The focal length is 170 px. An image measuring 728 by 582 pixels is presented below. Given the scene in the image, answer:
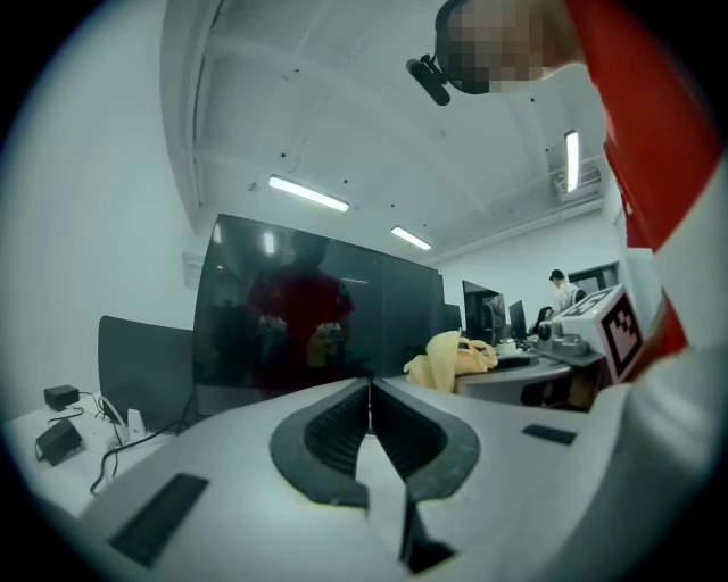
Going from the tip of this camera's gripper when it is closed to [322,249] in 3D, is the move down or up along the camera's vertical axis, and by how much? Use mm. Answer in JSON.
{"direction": "up", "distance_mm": 140}

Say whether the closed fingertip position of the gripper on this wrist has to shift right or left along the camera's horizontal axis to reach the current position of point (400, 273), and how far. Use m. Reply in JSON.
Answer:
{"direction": "right", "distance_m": 0.090}

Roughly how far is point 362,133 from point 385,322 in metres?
2.66

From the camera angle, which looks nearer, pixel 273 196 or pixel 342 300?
pixel 342 300

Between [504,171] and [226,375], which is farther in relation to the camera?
[504,171]

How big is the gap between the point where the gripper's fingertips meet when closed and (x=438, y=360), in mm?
71

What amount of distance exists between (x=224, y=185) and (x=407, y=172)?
3.25 metres

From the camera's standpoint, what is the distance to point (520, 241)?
2.96 meters

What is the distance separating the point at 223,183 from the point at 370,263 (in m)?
3.63

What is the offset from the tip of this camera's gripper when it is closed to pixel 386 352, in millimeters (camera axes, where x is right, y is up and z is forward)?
(44, -107, 310)

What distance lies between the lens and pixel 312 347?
1.083 feet

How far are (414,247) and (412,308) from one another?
4.63m

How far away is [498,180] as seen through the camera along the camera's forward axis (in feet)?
7.68

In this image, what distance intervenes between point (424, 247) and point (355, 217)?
1.69 meters

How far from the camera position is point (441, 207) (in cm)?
323.2

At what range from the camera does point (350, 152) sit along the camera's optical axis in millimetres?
2153

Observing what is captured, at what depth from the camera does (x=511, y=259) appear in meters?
3.12

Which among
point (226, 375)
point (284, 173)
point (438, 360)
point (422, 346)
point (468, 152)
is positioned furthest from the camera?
point (284, 173)

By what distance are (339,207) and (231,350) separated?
265.8 centimetres

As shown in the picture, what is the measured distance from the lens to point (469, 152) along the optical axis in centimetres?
198.1

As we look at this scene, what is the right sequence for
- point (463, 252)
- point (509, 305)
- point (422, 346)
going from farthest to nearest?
point (463, 252) > point (509, 305) > point (422, 346)

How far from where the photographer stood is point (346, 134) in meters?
1.87

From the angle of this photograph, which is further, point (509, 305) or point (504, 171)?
point (509, 305)

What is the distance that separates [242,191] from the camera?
8.233ft

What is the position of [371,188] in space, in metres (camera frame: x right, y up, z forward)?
(0.105, 1.848, 2.827)

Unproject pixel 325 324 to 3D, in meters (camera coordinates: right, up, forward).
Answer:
(-0.083, -0.072, 0.349)

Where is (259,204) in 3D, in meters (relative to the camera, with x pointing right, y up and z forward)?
(-2.090, 1.709, 2.871)
